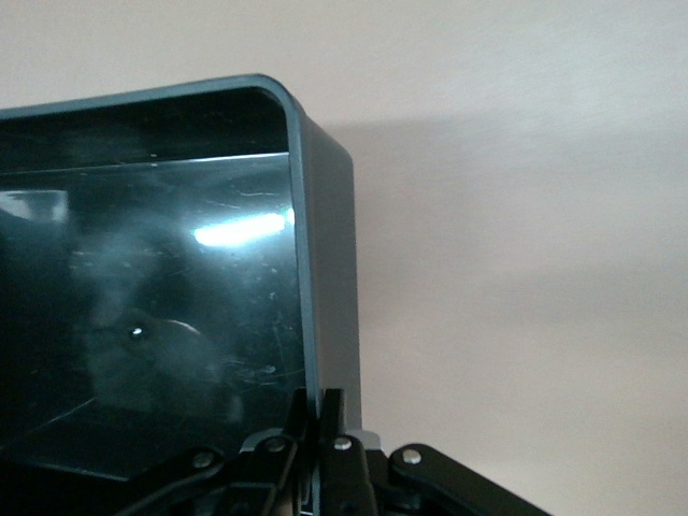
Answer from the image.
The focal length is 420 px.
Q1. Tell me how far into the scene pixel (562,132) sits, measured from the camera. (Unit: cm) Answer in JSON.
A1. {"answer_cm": 25}

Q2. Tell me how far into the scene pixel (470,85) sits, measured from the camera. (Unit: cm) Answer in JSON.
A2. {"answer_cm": 25}

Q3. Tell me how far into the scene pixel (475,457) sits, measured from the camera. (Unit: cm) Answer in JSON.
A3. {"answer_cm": 32}

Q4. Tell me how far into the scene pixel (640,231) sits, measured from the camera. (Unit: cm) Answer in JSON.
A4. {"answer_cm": 27}

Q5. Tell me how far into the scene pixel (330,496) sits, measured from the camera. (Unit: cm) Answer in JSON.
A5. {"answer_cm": 9}

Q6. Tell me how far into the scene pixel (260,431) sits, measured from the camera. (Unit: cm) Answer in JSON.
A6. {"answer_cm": 24}

